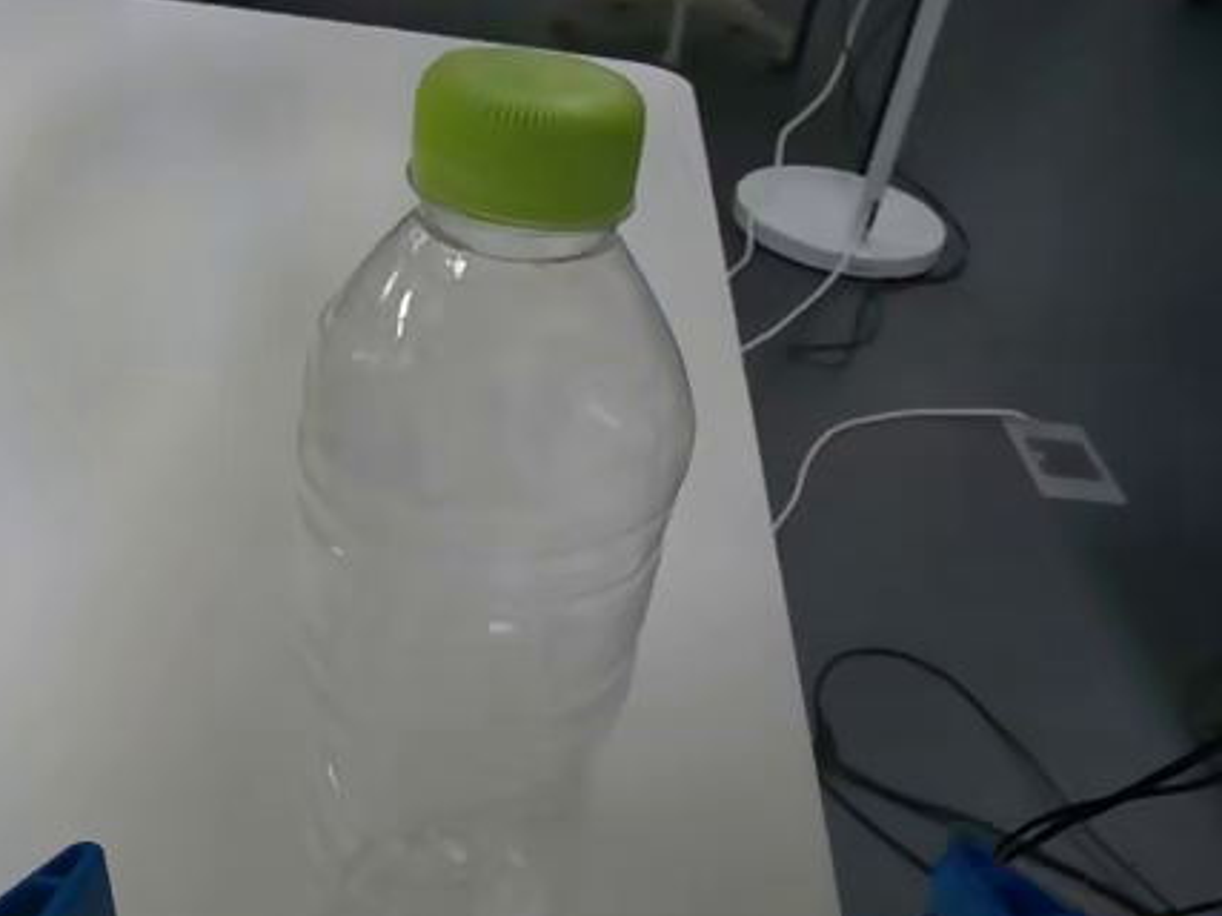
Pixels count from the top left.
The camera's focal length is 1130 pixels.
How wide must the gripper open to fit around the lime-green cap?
3.0 cm

